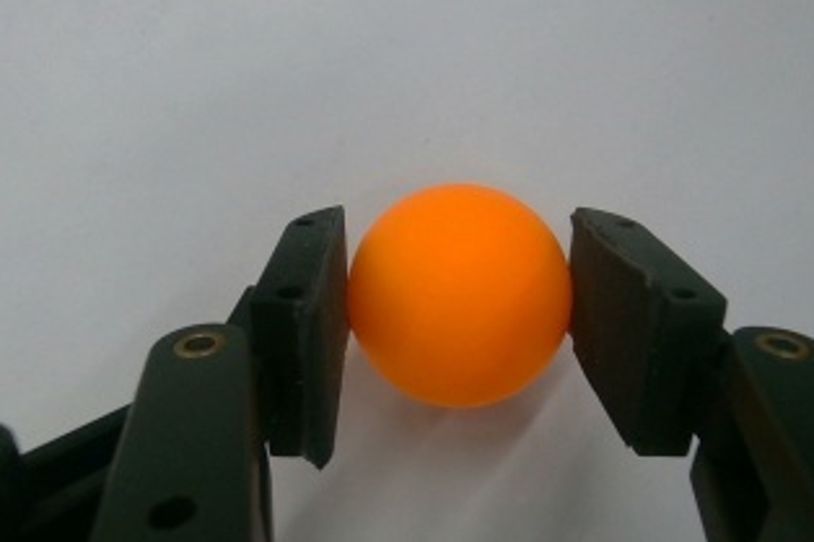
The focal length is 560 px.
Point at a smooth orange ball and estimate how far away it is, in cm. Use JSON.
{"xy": [457, 294], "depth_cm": 8.5}
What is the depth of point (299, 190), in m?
0.138
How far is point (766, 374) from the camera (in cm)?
6.7
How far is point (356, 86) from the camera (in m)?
0.152
